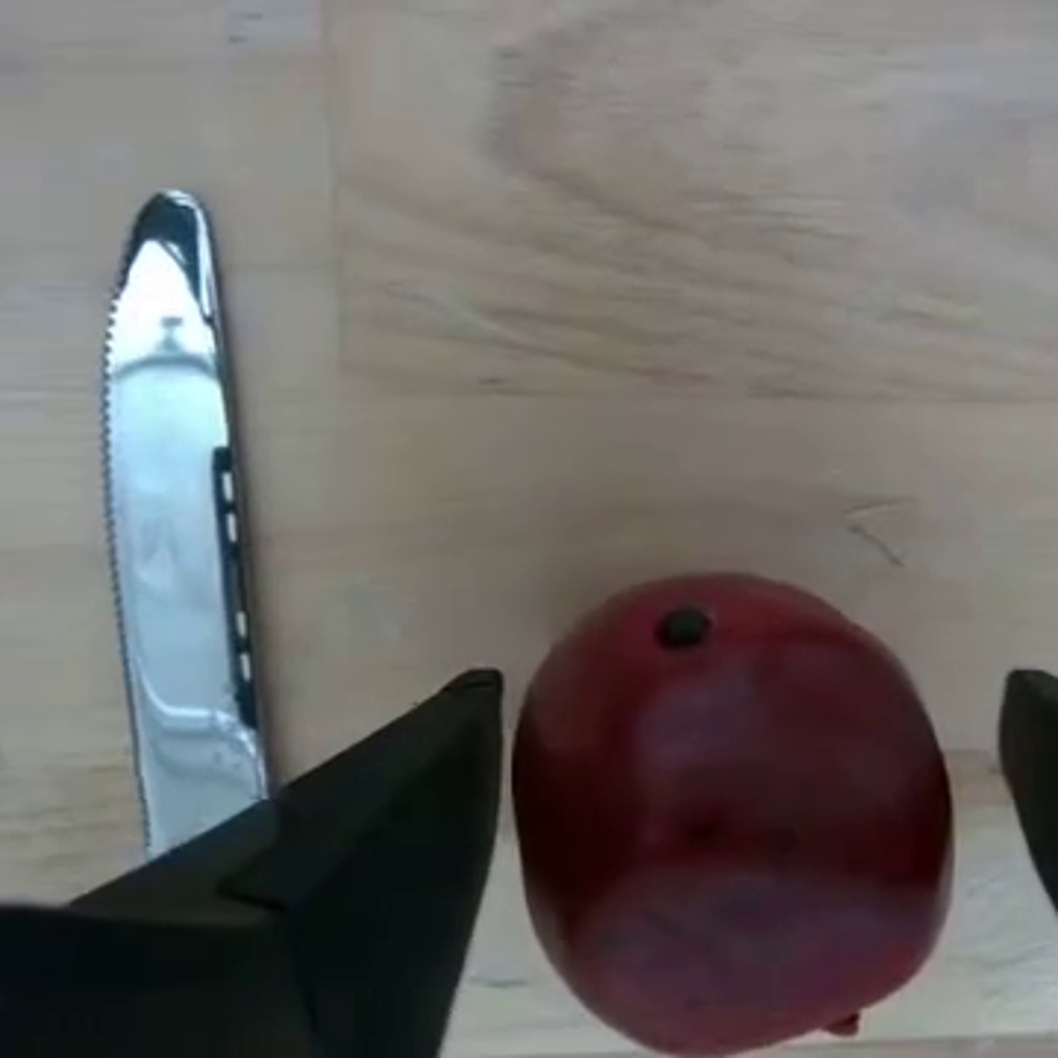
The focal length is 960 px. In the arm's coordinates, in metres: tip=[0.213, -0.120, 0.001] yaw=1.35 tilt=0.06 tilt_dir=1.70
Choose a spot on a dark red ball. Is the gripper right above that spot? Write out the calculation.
Dark red ball: pixel (730, 800)
Spot straight below the gripper: (747, 704)
Error right in the picture ≈ -0.006 m
Error up in the picture ≈ 0.002 m
Picture right, in the arm's axes = (cos(yaw), sin(yaw)) = (cos(1.35), sin(1.35)) = (0.219, 0.976)
Picture up, in the arm's axes = (-sin(yaw), cos(yaw)) = (-0.976, 0.219)
Move = error right × picture right + error up × picture up = -0.006 × (0.219, 0.976) + 0.002 × (-0.976, 0.219) = (-0.003, -0.005) m
Target = tip + move = (0.213, -0.120) + (-0.003, -0.005) = (0.210, -0.125) m
Distance to move = √((-0.003)² + (-0.005)²) = 0.006 m
Lined up (within 0.02 m)? 0.006 < 0.02, so yes
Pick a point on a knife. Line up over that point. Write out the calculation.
Knife: pixel (192, 530)
Spot straight below the gripper: (747, 704)
Error right in the picture ≈ -0.067 m
Error up in the picture ≈ 0.017 m
Picture right, in the arm's axes = (cos(yaw), sin(yaw)) = (cos(1.35), sin(1.35)) = (0.219, 0.976)
Picture up, in the arm's axes = (-sin(yaw), cos(yaw)) = (-0.976, 0.219)
Move = error right × picture right + error up × picture up = -0.067 × (0.219, 0.976) + 0.017 × (-0.976, 0.219) = (-0.031, -0.062) m
Target = tip + move = (0.213, -0.120) + (-0.031, -0.062) = (0.182, -0.182) m
Distance to move = √((-0.031)² + (-0.062)²) = 0.069 m
Already lined up (within 0.02 m)? 0.069 ≥ 0.02, so no
